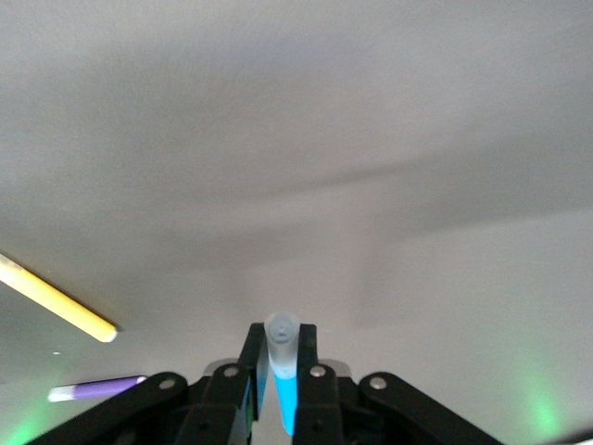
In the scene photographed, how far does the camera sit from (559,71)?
6.72 inches

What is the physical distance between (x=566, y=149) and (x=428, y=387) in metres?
0.283

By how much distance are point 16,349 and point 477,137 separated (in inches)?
18.34

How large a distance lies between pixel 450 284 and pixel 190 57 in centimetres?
23.4

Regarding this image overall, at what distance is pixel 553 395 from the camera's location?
1.246 feet

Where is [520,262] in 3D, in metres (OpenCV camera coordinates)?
(0.159, 0.028, 0.255)

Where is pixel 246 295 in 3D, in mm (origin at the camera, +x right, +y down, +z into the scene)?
(-43, 58, 293)

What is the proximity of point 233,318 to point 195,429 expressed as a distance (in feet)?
0.764

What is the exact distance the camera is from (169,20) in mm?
164

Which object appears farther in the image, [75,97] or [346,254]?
[346,254]

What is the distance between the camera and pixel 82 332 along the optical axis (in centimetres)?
34.2

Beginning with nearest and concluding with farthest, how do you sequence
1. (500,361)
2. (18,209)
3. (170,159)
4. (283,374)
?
(283,374)
(170,159)
(18,209)
(500,361)

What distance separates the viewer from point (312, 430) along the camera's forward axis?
0.085m

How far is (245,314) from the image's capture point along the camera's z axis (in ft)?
1.018

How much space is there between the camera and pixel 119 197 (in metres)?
0.233

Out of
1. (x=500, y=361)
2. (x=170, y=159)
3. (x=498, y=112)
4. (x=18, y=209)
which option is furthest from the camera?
(x=500, y=361)

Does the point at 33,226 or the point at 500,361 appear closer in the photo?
the point at 33,226

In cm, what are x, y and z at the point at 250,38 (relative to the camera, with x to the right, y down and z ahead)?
(-2.3, -8.7, 16.7)

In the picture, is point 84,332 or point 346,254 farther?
point 84,332

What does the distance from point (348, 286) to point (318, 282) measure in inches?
0.96

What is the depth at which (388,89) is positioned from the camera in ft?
0.590

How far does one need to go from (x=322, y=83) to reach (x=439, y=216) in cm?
11.5

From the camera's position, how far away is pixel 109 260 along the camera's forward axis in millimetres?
273
